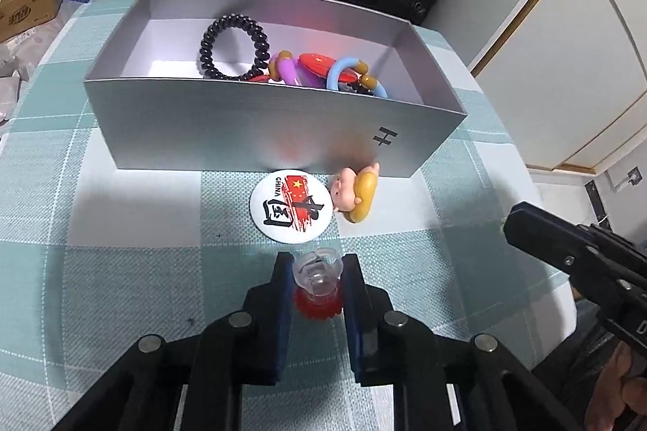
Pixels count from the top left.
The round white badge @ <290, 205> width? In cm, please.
~4.2 centimetres
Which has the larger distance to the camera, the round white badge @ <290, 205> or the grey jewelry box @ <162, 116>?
the round white badge
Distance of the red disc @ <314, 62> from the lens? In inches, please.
~7.1 inches
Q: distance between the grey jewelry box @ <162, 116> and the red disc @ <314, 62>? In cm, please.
~10.8 centimetres
